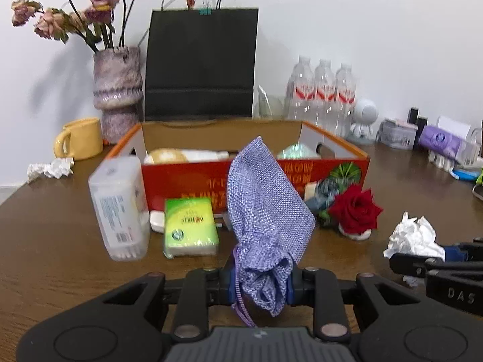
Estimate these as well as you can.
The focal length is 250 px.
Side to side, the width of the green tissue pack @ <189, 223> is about 0.050 m.
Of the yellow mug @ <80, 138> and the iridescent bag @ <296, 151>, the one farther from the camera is the yellow mug.
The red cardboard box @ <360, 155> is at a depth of 0.322 m.
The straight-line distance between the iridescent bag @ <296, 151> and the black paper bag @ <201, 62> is 0.327 m.
